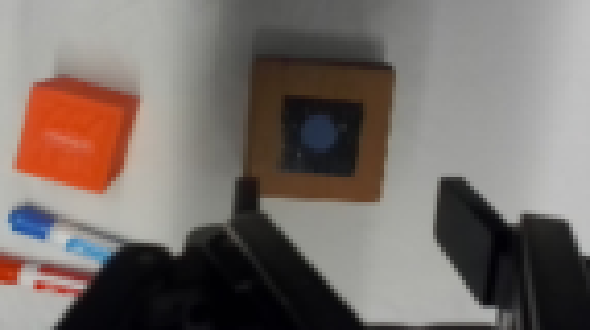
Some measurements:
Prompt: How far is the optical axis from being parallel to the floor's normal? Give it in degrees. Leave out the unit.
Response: 15

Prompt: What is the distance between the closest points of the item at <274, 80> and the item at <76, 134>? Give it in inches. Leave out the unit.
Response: 3

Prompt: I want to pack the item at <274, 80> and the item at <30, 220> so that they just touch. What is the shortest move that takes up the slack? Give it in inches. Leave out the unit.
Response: 4

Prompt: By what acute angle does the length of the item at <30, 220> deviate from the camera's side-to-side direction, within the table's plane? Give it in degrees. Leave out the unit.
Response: 25

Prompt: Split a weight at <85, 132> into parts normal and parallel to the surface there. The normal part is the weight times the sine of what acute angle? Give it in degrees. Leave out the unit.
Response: 89

